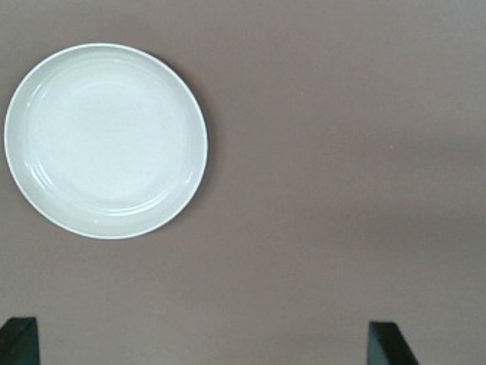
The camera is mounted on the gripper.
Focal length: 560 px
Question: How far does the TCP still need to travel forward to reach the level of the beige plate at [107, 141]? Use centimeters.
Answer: roughly 40.9 centimeters

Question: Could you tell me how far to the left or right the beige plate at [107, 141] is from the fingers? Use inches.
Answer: 4.9 inches left

